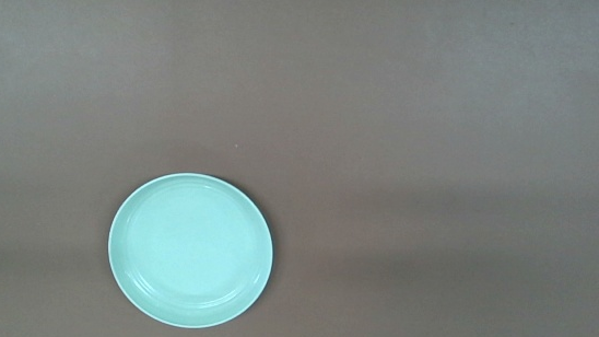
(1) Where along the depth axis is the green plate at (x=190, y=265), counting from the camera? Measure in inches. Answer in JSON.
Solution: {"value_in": 21.1}
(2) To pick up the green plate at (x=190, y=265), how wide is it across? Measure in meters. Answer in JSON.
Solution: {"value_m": 0.202}
